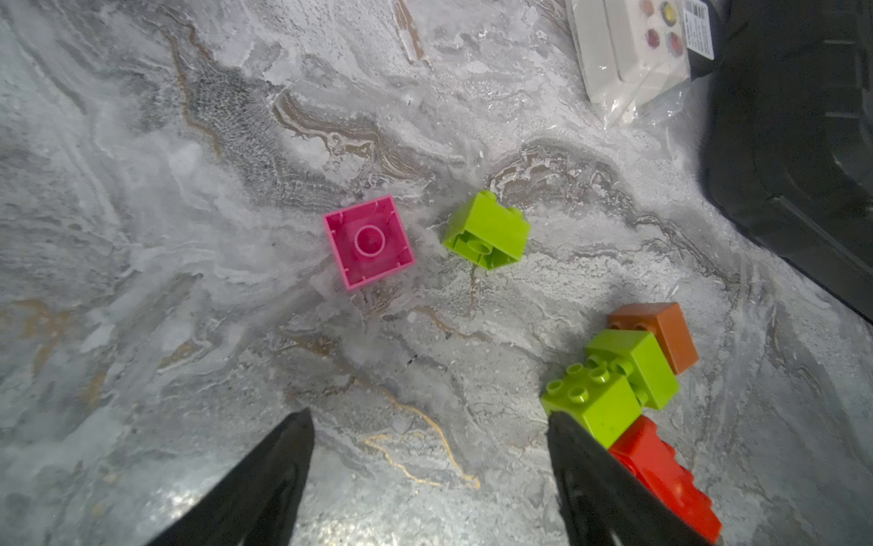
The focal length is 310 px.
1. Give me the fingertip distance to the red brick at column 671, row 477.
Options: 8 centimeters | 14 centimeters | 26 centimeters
14 centimeters
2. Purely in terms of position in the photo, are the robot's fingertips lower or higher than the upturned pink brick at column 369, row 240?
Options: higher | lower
lower
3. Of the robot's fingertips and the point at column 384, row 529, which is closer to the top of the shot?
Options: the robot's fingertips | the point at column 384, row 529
the robot's fingertips
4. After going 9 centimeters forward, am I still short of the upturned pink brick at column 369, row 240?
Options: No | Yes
No
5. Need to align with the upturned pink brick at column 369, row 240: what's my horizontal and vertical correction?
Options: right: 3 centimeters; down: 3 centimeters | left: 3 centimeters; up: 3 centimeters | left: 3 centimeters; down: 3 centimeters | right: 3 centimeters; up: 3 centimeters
left: 3 centimeters; up: 3 centimeters
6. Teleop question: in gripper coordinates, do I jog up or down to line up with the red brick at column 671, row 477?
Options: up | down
down
